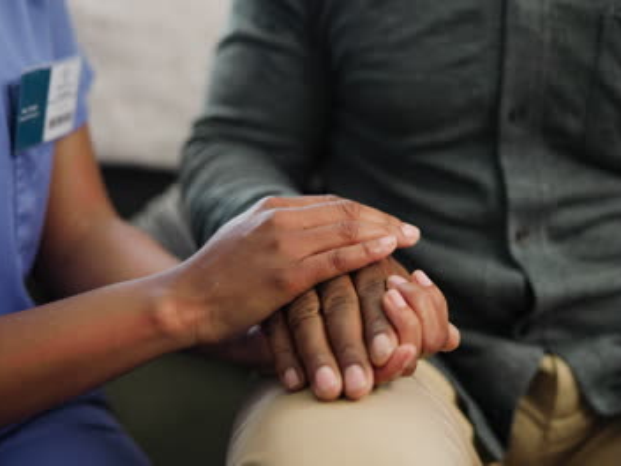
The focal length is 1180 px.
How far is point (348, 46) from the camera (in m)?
0.999
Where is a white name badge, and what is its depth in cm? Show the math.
Position in the image: (46, 103)
Opposite edges: (18, 150), (74, 57)
Span in pixels = √((74 - 18)² + (150 - 57)²) = 109 px
True span ≈ 8.3 cm
Distance = focal length × true span / span in pixels = 1180 × 8.3 / 109 = 89.9 cm
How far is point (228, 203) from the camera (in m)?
0.961
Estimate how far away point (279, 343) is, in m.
0.838
